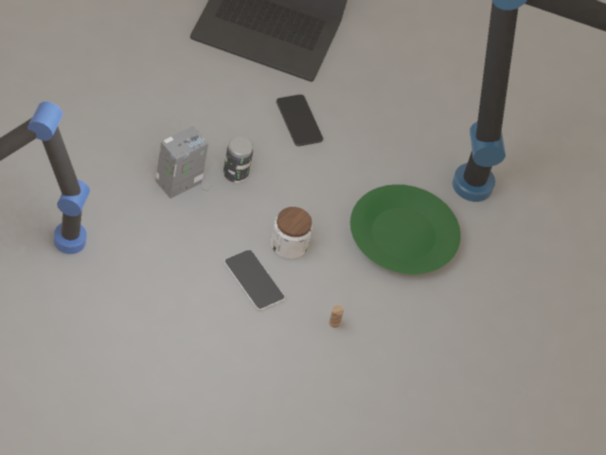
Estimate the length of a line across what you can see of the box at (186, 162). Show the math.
Physical size ≈ 11.1 cm
Edges: (158, 159), (204, 165)
Size in the image = √((204 − 158)² + (165 − 159)²) = 46 px
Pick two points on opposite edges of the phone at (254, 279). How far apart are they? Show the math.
Physical size ≈ 7.5 cm
Edges: (241, 289), (266, 271)
Size in the image = √((266 − 241)² + (289 − 271)²) = 31 px
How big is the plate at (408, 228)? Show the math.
Physical size ≈ 26.3 cm
Edges: (350, 228), (459, 228)
Size in the image = 459 − 350 = 109 px
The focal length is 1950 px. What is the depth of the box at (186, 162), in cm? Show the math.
Depth = focal length × physical size ÷ size in the image = 1950 × 11.1 ÷ 46 = 470.5 cm
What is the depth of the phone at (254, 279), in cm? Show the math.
Depth = focal length × physical size ÷ size in the image = 1950 × 7.5 ÷ 31 = 471.8 cm
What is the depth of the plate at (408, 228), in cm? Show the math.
Depth = focal length × physical size ÷ size in the image = 1950 × 26.3 ÷ 109 = 470.5 cm
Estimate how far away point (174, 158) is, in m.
4.473
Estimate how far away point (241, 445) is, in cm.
420.6
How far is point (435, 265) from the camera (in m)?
4.555
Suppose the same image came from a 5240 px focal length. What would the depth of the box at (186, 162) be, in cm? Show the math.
Depth = focal length × physical size ÷ size in the image = 5240 × 11.1 ÷ 46 = 1264.4 cm
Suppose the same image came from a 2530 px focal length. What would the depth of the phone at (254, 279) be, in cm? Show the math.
Depth = focal length × physical size ÷ size in the image = 2530 × 7.5 ÷ 31 = 612.1 cm
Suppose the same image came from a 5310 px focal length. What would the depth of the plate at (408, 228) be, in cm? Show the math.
Depth = focal length × physical size ÷ size in the image = 5310 × 26.3 ÷ 109 = 1281.2 cm
